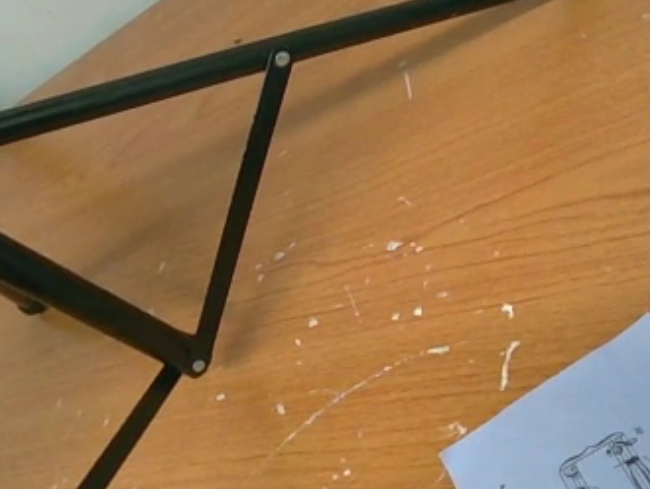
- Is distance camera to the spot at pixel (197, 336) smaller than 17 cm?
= No
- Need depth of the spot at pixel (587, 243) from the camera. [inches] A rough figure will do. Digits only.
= 12
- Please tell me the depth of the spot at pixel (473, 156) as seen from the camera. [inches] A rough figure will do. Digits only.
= 15
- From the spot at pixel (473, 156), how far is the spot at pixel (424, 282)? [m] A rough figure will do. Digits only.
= 0.07
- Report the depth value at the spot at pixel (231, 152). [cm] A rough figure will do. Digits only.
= 52
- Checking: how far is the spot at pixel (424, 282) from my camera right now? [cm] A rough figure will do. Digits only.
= 35
